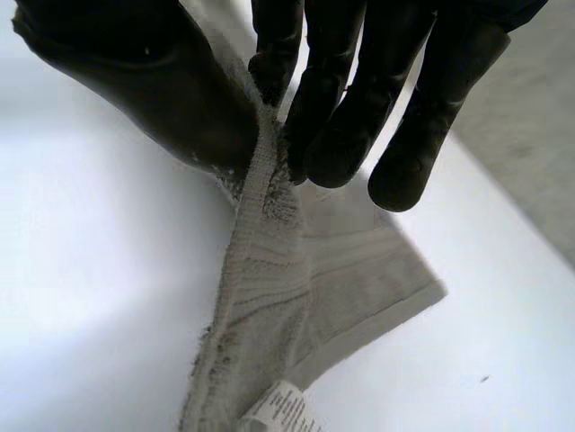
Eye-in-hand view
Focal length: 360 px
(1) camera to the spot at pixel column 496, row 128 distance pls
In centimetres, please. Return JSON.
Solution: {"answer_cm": 65.8}
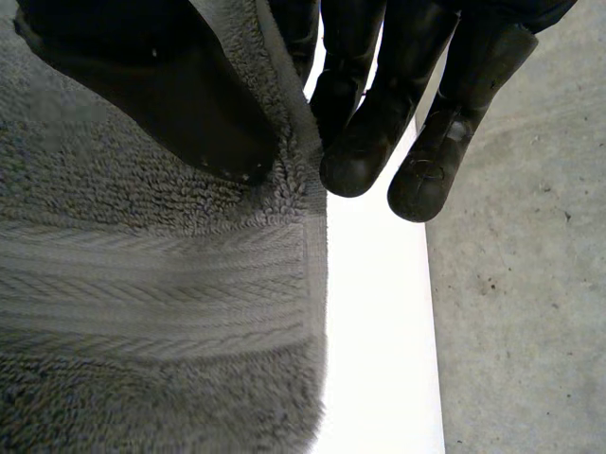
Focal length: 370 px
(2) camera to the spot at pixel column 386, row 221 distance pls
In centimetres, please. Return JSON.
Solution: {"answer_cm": 43.7}
